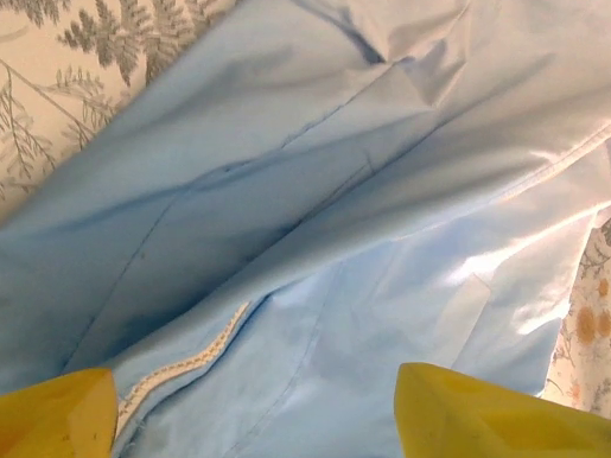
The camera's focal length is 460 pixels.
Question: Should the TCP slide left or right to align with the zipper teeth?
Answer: Left, no doubt.

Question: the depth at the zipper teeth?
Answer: Roughly 194 millimetres from the viewpoint.

